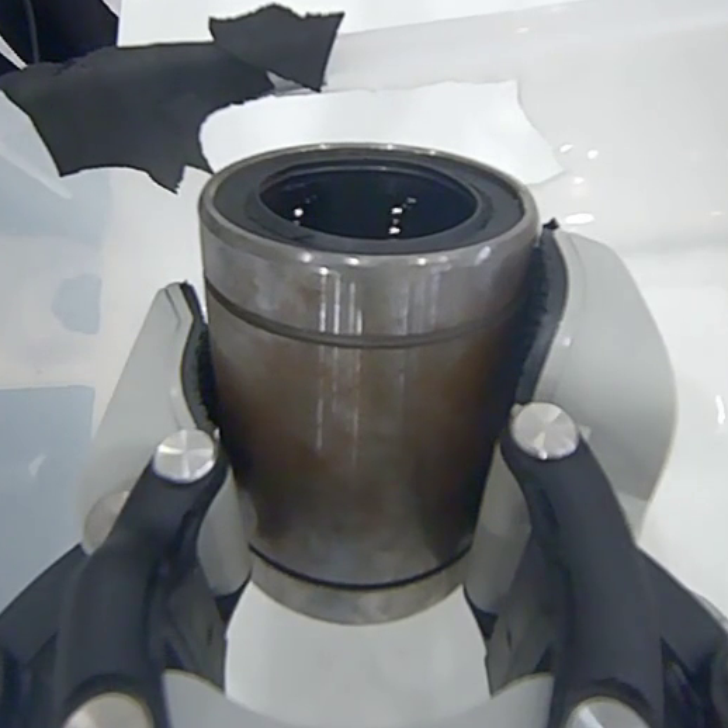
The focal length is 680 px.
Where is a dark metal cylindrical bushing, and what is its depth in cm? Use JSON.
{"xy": [363, 278], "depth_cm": 8.4}
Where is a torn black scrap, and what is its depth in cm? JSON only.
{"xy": [107, 108], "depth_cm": 12.3}
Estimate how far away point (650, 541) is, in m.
0.17
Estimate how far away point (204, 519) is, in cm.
8.4
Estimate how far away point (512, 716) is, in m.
0.06
